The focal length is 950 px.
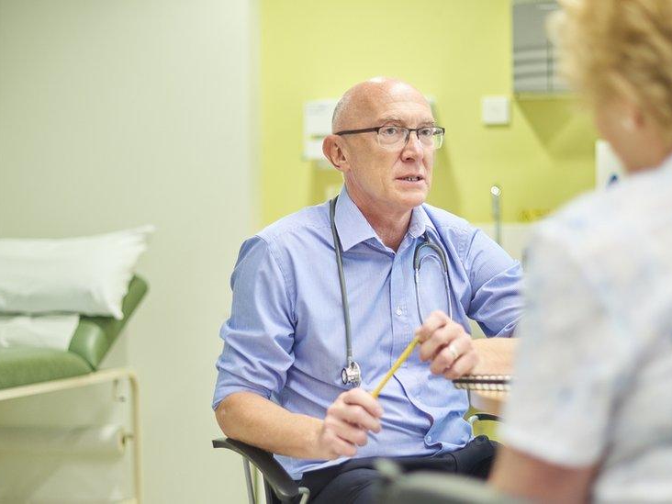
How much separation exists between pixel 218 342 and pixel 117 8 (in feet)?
4.51

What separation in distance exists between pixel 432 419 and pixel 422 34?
226cm

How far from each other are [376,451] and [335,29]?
243 cm

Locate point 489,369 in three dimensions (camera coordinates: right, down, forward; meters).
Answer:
(0.27, 0.21, 1.68)

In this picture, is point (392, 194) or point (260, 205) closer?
point (392, 194)

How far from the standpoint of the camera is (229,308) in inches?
143

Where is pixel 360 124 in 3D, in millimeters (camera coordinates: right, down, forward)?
(56, -294, 2183)

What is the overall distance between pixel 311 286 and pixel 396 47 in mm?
2124

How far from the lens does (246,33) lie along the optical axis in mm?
3664

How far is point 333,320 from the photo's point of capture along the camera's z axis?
1962mm

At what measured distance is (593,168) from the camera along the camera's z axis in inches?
145

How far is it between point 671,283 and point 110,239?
9.45 ft

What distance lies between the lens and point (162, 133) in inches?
147

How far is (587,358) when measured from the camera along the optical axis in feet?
2.50

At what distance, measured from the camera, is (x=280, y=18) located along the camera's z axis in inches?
157

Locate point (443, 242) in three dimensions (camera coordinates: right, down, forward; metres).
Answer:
(0.25, -0.02, 2.17)

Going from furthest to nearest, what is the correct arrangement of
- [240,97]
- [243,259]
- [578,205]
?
[240,97] > [243,259] > [578,205]

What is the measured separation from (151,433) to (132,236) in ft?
2.65

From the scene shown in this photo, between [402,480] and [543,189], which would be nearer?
[402,480]

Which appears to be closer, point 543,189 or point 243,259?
point 243,259

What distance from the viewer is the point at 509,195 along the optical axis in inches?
147

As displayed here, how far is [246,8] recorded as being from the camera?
366cm

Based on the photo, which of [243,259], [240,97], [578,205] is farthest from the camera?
[240,97]
